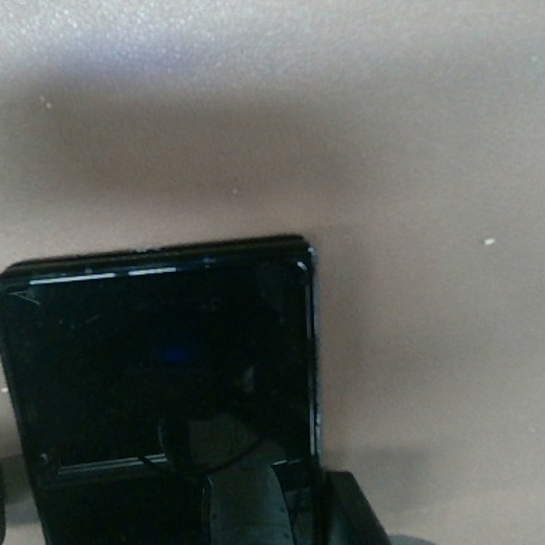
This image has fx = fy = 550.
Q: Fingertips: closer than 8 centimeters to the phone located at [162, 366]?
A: Yes.
